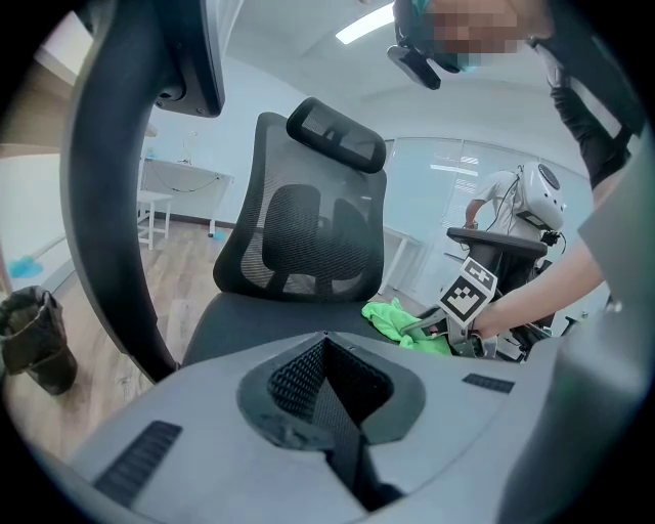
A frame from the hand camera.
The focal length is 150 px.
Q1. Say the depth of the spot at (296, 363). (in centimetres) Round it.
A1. ~7 cm

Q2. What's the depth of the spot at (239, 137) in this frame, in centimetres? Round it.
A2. ~163 cm

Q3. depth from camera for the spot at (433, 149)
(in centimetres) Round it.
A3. ~172 cm

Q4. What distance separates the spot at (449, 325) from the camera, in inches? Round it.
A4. ~8 in

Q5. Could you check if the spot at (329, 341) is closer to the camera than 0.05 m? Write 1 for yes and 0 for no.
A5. 0

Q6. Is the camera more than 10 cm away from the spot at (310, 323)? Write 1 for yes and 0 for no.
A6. 1

